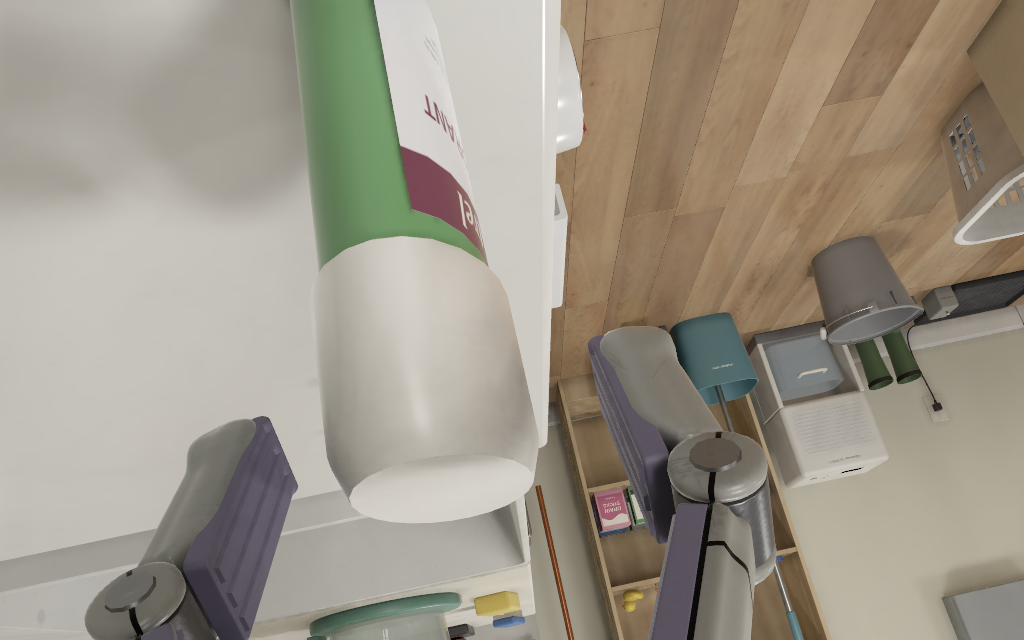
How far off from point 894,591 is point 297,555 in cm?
277.9

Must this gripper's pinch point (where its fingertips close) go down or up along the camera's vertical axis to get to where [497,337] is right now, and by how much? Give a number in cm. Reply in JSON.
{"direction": "up", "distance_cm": 1.9}

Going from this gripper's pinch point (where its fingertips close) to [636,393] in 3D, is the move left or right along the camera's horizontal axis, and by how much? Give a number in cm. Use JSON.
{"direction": "right", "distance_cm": 2.9}

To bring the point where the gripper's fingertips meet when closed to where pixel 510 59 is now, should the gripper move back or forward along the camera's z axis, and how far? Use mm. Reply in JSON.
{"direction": "forward", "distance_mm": 69}

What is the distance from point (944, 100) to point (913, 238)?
2.705 feet

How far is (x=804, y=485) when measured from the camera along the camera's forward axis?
3.142m

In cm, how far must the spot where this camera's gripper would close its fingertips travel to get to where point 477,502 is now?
1.7

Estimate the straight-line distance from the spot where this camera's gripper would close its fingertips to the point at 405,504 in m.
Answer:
0.010

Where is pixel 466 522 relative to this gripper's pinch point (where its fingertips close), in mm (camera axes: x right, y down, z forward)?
(-53, 265, 1011)

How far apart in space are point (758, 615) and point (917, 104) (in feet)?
6.732

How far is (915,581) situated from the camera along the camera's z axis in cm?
314.0

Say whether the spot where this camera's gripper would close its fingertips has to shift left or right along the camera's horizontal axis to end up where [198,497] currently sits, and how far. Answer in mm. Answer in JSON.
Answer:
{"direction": "left", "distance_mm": 34}

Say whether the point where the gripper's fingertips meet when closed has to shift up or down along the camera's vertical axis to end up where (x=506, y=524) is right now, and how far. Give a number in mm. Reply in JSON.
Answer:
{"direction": "down", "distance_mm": 266}

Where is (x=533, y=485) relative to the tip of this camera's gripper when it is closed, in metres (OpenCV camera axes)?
(0.101, 0.664, 3.207)

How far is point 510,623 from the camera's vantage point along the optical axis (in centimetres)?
191.1

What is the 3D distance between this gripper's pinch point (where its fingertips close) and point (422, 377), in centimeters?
2.6

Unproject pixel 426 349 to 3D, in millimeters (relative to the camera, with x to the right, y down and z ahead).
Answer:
(-11, 4, 107)

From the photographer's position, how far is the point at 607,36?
1.447 metres

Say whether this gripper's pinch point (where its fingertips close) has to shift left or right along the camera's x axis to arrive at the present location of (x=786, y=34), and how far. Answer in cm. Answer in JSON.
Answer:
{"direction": "right", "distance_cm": 53.8}

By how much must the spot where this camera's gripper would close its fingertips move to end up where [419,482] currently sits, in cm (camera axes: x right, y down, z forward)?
(-0.2, 0.2, -1.1)
